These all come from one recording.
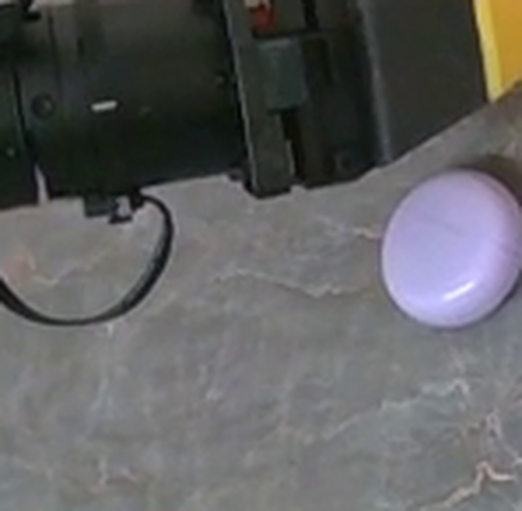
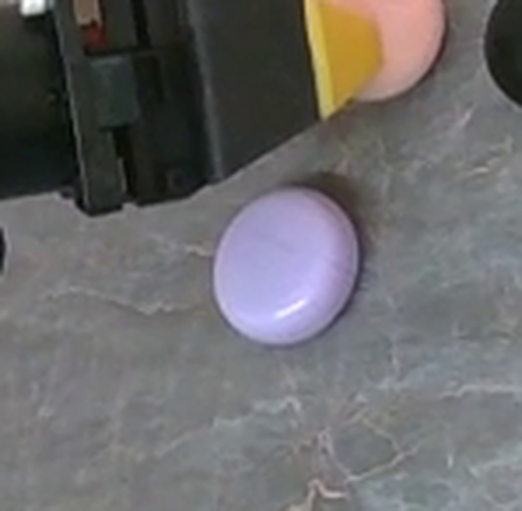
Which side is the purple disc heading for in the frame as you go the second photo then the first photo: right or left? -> right
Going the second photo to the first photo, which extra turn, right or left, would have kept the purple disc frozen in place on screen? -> right
